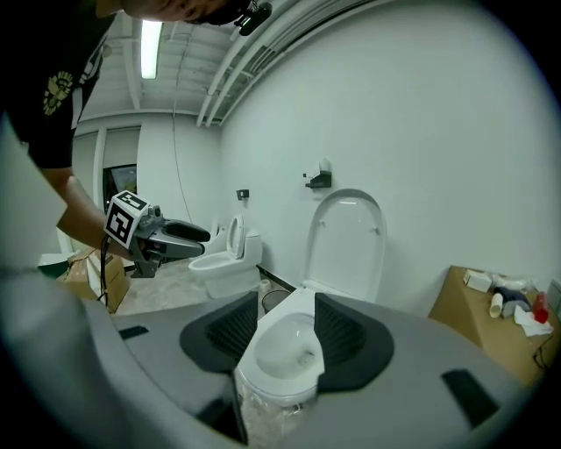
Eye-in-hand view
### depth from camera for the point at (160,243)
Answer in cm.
~18.0 centimeters

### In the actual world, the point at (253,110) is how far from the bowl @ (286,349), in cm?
~231.4 centimeters

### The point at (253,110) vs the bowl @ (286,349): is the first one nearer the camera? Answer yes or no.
no

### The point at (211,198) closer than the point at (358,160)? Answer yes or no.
no

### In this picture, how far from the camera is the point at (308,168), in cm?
~94.5 centimeters

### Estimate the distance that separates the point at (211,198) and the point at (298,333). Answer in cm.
~264.3 centimeters

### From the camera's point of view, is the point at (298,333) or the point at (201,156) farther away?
the point at (201,156)

